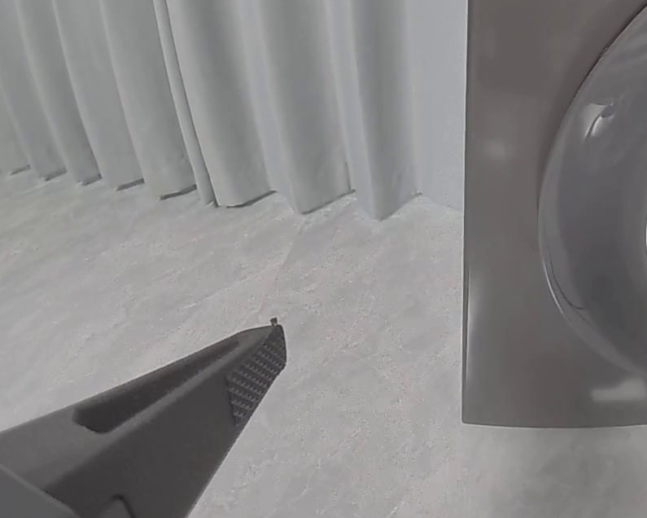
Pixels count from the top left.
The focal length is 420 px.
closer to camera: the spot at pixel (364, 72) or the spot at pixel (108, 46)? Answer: Looking at the spot at pixel (364, 72) and the spot at pixel (108, 46), the camera sits closer to the spot at pixel (364, 72).
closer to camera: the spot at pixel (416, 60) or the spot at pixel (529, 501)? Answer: Looking at the spot at pixel (416, 60) and the spot at pixel (529, 501), the camera sits closer to the spot at pixel (529, 501).
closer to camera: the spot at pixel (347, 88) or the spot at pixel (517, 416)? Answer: Looking at the spot at pixel (347, 88) and the spot at pixel (517, 416), the camera sits closer to the spot at pixel (517, 416).
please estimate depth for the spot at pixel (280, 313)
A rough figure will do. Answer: Seen from the camera, the spot at pixel (280, 313) lies at a depth of 34 inches.
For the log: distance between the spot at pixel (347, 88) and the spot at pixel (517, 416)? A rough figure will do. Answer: distance from the spot at pixel (347, 88) to the spot at pixel (517, 416) is roughly 26 inches
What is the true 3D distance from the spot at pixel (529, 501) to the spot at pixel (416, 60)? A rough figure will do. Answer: Taking depth into account, the spot at pixel (529, 501) and the spot at pixel (416, 60) are 31 inches apart.
